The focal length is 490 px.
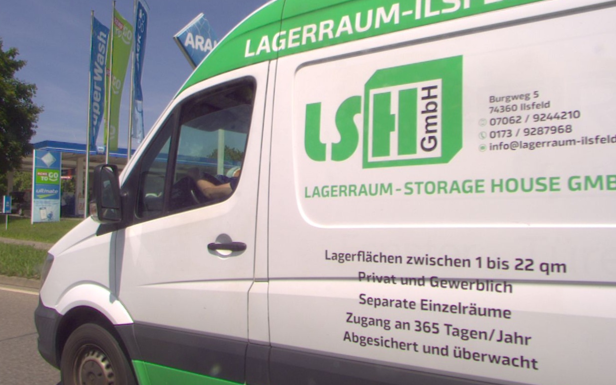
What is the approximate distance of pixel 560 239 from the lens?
1.81 m

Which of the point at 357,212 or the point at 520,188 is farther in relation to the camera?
the point at 357,212

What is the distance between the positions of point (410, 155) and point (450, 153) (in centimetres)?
17

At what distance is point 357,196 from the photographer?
221 centimetres

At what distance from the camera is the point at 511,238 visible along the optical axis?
1.86m

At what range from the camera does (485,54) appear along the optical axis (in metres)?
2.03

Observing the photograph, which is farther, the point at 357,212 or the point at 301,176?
the point at 301,176

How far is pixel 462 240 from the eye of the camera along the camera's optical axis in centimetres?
196

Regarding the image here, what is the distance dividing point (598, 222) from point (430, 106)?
76 cm

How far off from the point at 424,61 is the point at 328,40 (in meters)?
0.50

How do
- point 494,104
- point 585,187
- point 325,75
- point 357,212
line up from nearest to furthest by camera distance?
point 585,187 → point 494,104 → point 357,212 → point 325,75

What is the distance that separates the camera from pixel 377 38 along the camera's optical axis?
2.25 meters

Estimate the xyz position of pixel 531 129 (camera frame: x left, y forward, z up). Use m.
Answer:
(-0.85, 1.89, 0.23)

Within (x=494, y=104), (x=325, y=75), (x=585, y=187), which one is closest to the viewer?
(x=585, y=187)

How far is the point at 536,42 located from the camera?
1.94 meters

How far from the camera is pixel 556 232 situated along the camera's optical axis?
5.98ft

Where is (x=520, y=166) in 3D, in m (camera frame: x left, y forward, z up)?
(-0.81, 1.90, 0.09)

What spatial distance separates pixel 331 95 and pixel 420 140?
1.59 feet

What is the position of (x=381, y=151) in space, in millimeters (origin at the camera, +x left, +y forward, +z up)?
(-324, 2168, 171)

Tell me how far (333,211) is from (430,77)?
70cm

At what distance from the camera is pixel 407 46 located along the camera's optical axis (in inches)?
85.7

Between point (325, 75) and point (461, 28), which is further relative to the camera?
point (325, 75)

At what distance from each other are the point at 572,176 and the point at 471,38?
2.22 ft
